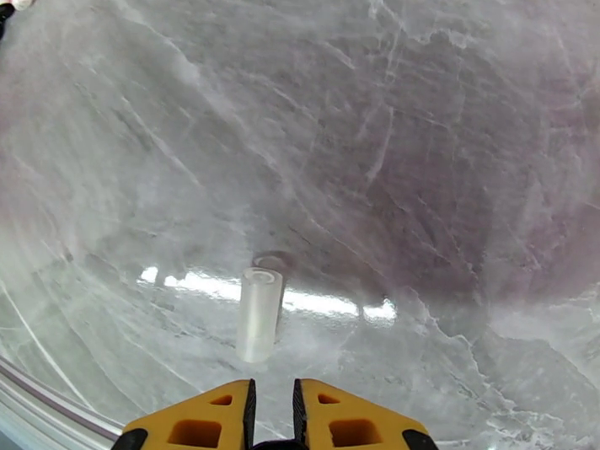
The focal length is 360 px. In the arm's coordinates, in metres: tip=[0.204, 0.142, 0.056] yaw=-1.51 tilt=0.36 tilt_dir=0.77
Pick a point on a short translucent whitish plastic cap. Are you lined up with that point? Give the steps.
Short translucent whitish plastic cap: pixel (261, 284)
Where the gripper would land: (308, 314)
Gap right in the image ≈ -0.018 m
Gap up in the image ≈ 0.013 m
Image right, in the arm's axes = (cos(yaw), sin(yaw)) = (cos(-1.51), sin(-1.51)) = (0.061, -0.998)
Image up, in the arm's axes = (-sin(yaw), cos(yaw)) = (0.998, 0.061)
Move = gap right * image right + gap up * image up = -0.018 * (0.061, -0.998) + 0.013 * (0.998, 0.061) = (0.012, 0.019) m
Target = tip + move = (0.204, 0.142) + (0.012, 0.019) = (0.216, 0.161) m
Length of the move = sqrt(0.012^2 + 0.019^2) = 0.022 m
Lined up (within 0.02 m)? 0.022 >= 0.02, so no
